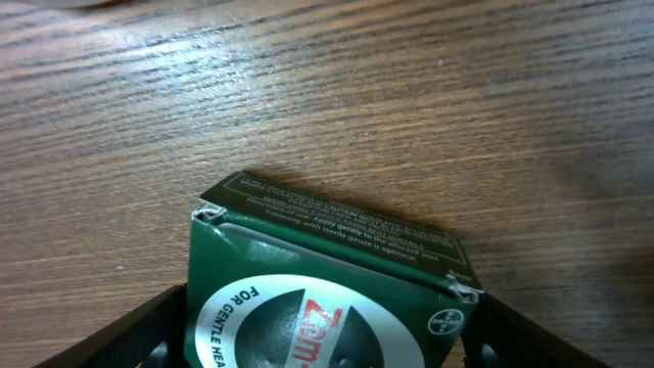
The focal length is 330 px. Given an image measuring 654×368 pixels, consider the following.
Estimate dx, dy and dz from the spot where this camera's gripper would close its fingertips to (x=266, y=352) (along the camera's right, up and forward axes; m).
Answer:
(-0.014, -0.007, -0.015)

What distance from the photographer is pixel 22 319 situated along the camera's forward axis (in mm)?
134

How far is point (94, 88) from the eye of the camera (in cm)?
9.5

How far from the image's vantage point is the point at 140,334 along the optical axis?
0.231ft

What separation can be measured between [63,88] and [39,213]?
0.156 feet

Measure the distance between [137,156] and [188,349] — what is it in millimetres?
58

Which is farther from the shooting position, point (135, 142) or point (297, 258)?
point (135, 142)

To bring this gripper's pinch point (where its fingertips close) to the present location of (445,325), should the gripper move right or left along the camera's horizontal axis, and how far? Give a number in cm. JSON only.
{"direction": "right", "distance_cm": 2.6}

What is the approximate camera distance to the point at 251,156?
0.10 meters

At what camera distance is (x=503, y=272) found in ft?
0.31

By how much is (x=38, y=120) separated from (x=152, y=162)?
0.04 meters

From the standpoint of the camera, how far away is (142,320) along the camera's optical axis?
2.82 inches

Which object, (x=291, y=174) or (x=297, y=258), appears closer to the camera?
(x=297, y=258)

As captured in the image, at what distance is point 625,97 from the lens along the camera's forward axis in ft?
0.25

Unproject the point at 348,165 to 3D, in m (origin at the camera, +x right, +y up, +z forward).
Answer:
(0.005, 0.005, 0.091)

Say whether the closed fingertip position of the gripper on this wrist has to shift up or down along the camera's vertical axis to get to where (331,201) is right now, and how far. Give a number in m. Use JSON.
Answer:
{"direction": "up", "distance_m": 0.029}

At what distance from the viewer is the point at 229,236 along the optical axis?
0.07 m

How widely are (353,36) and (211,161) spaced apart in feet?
0.17

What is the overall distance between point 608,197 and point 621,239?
13 millimetres

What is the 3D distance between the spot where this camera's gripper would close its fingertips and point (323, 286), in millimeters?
27

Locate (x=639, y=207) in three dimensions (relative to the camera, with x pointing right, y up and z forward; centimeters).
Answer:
(7.8, -0.5, 8.2)

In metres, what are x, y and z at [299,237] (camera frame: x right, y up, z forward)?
(-0.006, -0.011, 0.071)

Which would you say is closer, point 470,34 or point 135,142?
point 470,34

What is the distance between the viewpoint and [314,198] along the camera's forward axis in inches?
3.50
